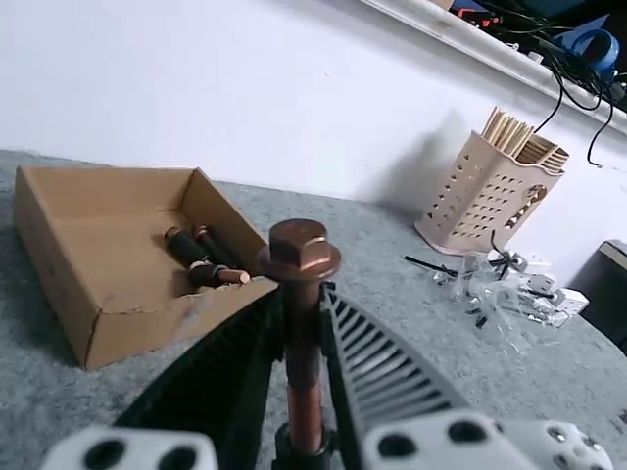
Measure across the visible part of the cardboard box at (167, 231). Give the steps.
Physical size ≈ 15.5 cm
Edge pixels: (38, 273), (237, 209)
Size in the image = √((237 − 38)² + (273 − 209)²) = 209 px
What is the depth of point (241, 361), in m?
0.096
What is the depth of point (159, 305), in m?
0.264
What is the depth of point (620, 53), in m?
0.842
